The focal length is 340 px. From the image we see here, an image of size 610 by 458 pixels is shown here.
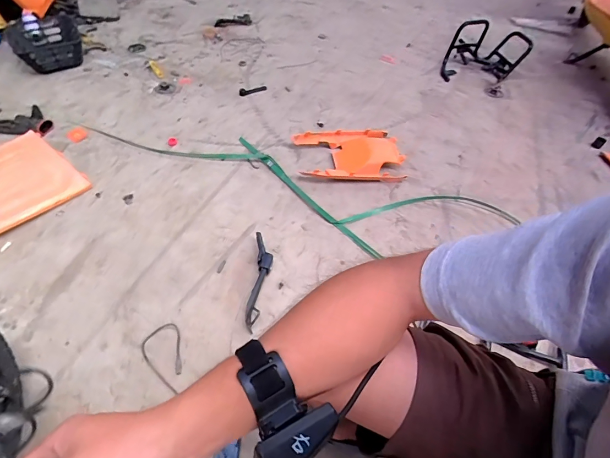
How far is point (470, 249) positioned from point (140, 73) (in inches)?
64.51

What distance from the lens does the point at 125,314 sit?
32.30 inches

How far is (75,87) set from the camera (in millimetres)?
1408

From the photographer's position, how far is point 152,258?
91.8 cm

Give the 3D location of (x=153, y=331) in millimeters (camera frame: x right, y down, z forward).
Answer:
(-353, 239, 799)

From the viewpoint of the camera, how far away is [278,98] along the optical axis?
4.773 feet

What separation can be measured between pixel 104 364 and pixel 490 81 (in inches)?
77.89

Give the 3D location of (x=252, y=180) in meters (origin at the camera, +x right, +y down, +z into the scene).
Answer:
(-0.172, -0.159, 1.133)

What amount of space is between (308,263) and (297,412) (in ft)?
2.206

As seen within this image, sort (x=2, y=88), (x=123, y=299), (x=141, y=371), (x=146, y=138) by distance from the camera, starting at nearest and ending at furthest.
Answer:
1. (x=141, y=371)
2. (x=123, y=299)
3. (x=146, y=138)
4. (x=2, y=88)

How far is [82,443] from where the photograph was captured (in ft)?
0.735

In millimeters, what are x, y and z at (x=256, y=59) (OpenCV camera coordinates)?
(-233, -823, 1663)

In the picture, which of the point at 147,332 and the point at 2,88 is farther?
the point at 2,88

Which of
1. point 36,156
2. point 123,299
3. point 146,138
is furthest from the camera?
point 146,138

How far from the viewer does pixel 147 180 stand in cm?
109.4

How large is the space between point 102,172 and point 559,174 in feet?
5.197

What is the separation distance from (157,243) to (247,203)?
0.277m

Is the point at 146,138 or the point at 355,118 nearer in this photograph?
the point at 146,138

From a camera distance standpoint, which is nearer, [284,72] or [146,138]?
[146,138]

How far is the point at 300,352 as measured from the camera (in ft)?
0.916

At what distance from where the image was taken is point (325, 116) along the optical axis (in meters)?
1.405

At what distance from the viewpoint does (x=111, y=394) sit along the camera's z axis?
72.8 centimetres

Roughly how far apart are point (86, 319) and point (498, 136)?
1576 millimetres
